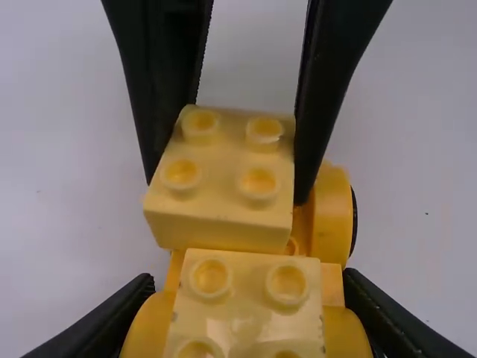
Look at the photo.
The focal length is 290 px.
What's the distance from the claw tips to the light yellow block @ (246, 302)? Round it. 3 centimeters.
